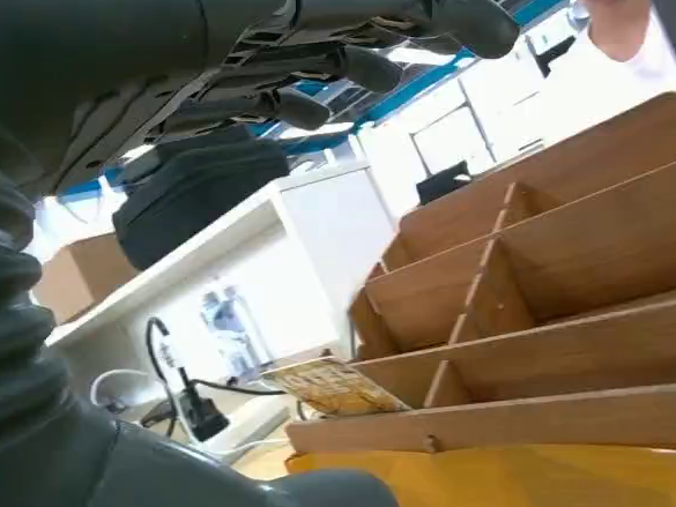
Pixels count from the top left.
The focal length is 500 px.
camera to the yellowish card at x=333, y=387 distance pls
Its depth is about 20.2 cm.
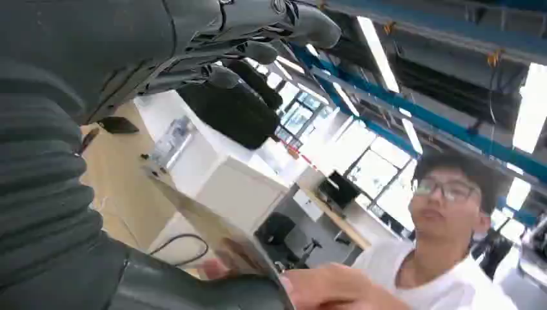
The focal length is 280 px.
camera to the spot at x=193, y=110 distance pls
Its depth is about 62.1 cm.
